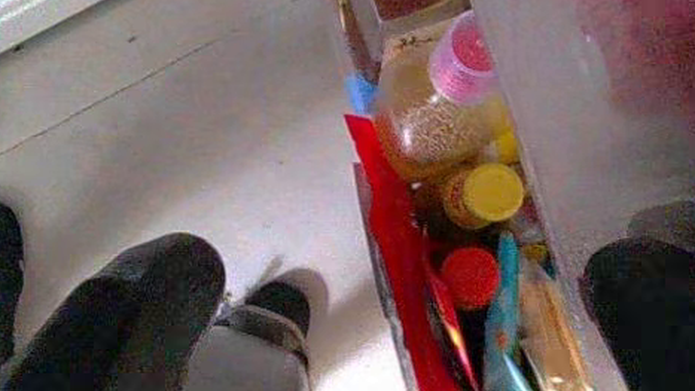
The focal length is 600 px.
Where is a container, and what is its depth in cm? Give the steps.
Pixel: (482, 195)
Edge pixels: (474, 168), (491, 222)
Size in the image = √((491 - 474)² + (222 - 168)²) = 57 px
Actual size ≈ 3.2 cm
Distance = focal length × actual size / size in the image = 600 × 3.2 / 57 = 33.7 cm
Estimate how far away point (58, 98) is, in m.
0.596
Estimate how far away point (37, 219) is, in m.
0.606
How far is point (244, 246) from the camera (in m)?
0.619
